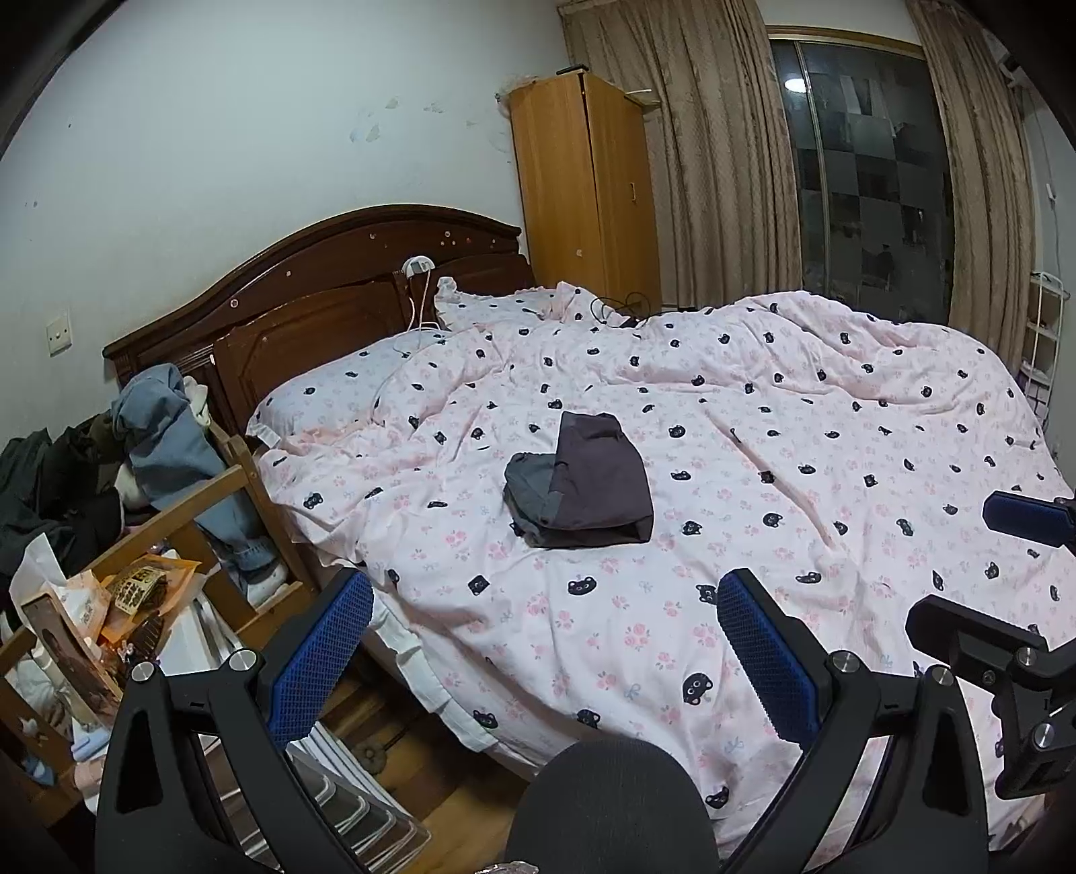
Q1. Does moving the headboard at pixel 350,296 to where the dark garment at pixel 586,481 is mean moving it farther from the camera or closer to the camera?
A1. closer

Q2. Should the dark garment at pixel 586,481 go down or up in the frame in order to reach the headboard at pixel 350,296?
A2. up

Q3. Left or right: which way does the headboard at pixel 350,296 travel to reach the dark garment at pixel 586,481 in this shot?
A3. right

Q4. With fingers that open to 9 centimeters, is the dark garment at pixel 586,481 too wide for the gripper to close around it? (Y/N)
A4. Y

